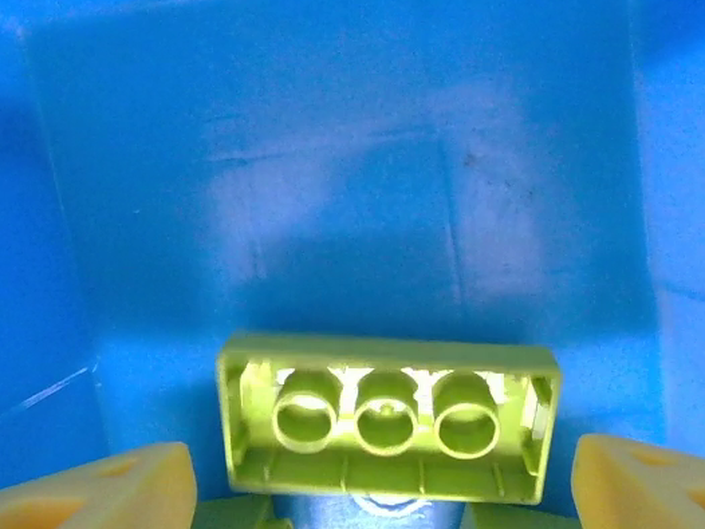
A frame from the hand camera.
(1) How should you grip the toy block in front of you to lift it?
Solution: Pinch its two short ends
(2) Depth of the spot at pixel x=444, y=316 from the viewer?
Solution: The spot at pixel x=444, y=316 sits about 11.4cm away.
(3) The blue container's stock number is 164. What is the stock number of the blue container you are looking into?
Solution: The blue container's stock number is 164.
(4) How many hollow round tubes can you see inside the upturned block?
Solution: Three
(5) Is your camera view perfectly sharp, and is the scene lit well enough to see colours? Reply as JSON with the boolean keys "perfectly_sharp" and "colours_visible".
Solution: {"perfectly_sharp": false, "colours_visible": true}
